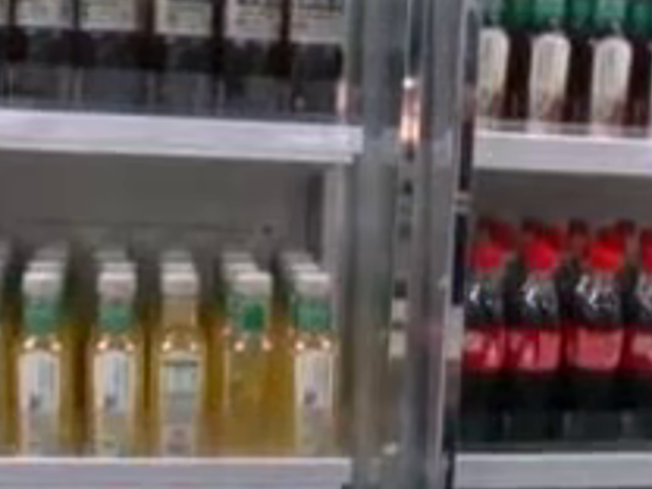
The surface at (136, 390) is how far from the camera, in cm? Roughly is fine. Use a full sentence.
The z-distance from the camera to the surface at (136, 390) is 109cm.

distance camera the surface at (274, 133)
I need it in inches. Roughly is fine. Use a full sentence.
The surface at (274, 133) appears at a camera distance of 43in.

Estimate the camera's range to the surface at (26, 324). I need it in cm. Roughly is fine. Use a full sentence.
The surface at (26, 324) appears at a camera distance of 107cm.

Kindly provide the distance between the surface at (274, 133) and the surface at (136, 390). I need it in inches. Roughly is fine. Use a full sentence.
Measured point to point, the surface at (274, 133) and the surface at (136, 390) are 12in apart.

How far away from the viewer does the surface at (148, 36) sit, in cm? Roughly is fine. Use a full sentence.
The camera is separated from the surface at (148, 36) by 112cm.

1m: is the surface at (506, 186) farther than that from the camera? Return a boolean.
True

